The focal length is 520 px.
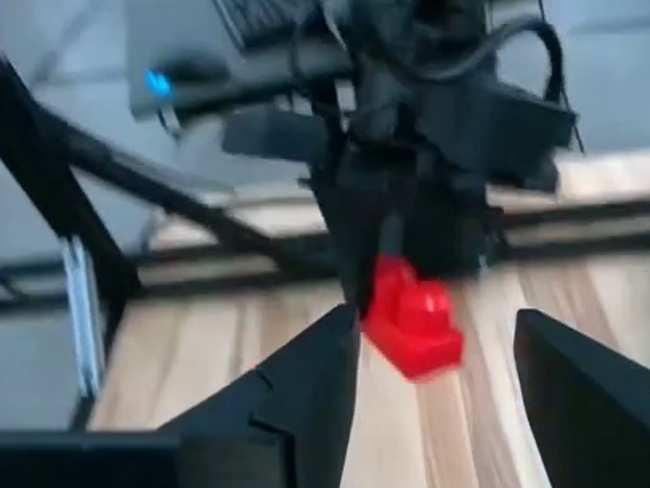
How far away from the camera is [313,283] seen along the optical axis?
2.011 feet

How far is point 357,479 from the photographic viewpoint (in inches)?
17.87

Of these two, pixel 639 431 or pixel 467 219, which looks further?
pixel 467 219

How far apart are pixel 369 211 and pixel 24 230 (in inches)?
87.01

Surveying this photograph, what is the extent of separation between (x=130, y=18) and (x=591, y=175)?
2.946 ft

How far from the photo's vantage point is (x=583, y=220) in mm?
599

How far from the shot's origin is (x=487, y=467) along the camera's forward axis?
439 mm

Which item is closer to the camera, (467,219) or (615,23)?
(467,219)

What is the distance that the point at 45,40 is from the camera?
3.264m

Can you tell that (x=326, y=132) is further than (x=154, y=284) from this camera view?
No

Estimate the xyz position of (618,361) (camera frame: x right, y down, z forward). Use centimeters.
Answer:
(4.4, 1.8, 7.4)

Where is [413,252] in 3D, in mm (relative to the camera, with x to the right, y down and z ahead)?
(47, 5, 275)

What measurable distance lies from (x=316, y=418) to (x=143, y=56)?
967mm

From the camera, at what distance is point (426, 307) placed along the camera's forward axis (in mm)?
238

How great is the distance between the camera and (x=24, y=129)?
46.3cm

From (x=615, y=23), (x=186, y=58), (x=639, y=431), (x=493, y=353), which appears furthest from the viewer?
(x=615, y=23)

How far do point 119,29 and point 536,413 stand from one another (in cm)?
364.9

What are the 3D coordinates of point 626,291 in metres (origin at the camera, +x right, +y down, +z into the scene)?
(0.330, 0.052, 0.535)

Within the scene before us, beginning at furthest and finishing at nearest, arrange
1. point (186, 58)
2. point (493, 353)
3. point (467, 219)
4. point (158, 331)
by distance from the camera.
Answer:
1. point (186, 58)
2. point (158, 331)
3. point (493, 353)
4. point (467, 219)

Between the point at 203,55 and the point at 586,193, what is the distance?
0.613 metres

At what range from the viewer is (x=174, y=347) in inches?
23.02

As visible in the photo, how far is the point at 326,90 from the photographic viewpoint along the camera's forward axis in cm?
84.8

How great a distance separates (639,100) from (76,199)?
7.576 feet
